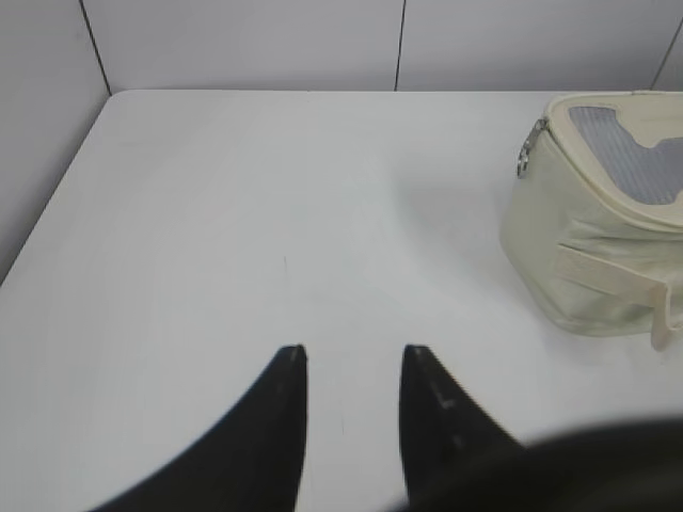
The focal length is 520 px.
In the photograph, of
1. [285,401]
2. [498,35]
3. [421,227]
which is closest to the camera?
[285,401]

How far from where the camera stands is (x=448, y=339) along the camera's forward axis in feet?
1.405

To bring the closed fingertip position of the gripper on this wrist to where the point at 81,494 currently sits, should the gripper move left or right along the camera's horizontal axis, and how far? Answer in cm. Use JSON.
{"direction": "left", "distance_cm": 17.0}

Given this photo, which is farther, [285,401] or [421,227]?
[421,227]

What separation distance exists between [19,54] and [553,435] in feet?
1.873

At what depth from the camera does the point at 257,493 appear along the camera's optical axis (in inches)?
2.61

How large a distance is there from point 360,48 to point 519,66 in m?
0.215

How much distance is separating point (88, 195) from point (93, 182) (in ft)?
0.066

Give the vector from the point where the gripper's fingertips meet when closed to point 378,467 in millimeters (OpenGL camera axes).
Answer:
(21, -120, -234)

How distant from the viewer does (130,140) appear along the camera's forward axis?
1.991ft

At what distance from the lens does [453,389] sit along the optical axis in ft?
0.316

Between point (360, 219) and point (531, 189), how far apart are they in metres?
0.169

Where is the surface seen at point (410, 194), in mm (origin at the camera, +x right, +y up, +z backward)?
(70, 49, -555)

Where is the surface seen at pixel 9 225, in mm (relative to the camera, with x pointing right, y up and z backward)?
(-316, 15, -497)

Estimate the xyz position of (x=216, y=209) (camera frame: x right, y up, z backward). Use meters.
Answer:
(-0.129, 0.032, -0.528)

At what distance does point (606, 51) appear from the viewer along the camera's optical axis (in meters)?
0.692

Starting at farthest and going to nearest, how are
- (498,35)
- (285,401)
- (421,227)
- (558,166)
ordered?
(498,35) → (421,227) → (558,166) → (285,401)

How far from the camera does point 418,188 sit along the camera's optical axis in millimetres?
563

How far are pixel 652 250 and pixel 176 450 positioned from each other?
1.137ft

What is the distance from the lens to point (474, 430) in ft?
0.271

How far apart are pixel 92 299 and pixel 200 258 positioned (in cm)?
9.4

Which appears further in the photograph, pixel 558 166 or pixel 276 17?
pixel 276 17

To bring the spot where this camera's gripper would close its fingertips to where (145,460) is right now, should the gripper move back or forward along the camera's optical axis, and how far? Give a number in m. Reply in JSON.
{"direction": "forward", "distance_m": 0.233}

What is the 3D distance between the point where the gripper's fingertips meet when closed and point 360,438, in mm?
270

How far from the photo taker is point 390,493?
0.343 meters

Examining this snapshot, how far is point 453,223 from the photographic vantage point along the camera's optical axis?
0.525 metres
